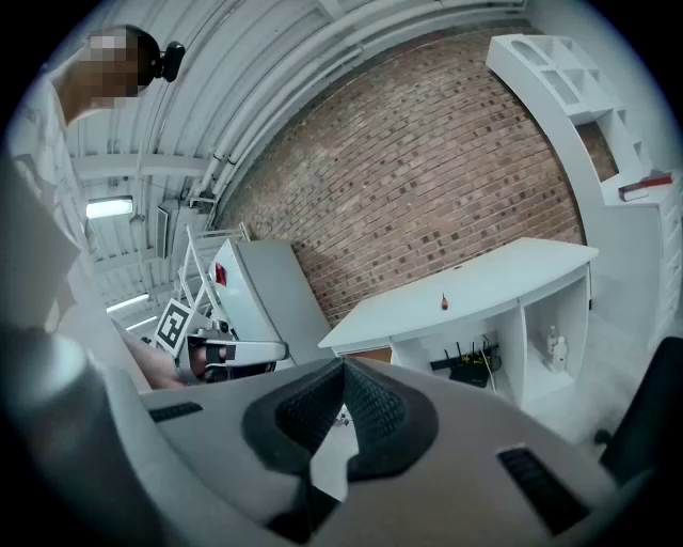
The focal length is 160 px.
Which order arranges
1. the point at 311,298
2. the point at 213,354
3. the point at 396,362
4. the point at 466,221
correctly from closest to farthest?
the point at 213,354 < the point at 396,362 < the point at 466,221 < the point at 311,298

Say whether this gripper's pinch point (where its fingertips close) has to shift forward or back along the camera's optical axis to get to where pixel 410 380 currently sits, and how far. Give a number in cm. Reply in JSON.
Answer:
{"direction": "back", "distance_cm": 3.0}

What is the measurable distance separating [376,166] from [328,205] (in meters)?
0.467

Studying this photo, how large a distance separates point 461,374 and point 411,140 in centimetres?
162.8

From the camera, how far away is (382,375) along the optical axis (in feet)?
0.282

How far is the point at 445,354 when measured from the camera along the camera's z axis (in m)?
1.017

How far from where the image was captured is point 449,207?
0.862m

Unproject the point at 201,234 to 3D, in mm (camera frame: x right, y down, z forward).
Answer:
(-1516, -466, 1336)

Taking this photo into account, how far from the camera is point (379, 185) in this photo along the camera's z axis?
39.82 inches

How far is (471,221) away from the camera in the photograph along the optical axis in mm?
824

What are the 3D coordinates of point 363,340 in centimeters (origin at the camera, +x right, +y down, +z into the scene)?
(7.6, 25.2, 63.0)

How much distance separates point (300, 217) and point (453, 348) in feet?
5.305

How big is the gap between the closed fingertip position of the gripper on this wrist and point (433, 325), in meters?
0.499

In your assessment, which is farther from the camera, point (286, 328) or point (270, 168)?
point (270, 168)

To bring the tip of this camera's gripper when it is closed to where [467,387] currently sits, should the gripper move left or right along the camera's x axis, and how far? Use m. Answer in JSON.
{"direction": "right", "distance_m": 0.069}

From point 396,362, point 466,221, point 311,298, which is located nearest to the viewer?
point 396,362

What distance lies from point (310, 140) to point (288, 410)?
1.663m

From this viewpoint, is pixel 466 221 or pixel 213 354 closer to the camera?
pixel 213 354

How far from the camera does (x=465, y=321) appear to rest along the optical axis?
0.443m

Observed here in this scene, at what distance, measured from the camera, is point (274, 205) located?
143.8cm

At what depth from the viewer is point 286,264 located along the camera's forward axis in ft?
4.143

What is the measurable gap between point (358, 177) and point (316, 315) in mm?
1134

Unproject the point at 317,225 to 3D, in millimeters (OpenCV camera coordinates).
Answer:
(-228, -439, 1296)

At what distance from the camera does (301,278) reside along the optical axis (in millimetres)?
1351

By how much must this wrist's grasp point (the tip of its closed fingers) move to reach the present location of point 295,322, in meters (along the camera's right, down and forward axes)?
(-0.355, 0.265, 1.018)

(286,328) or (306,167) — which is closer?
(286,328)

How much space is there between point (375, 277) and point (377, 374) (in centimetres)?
113.0
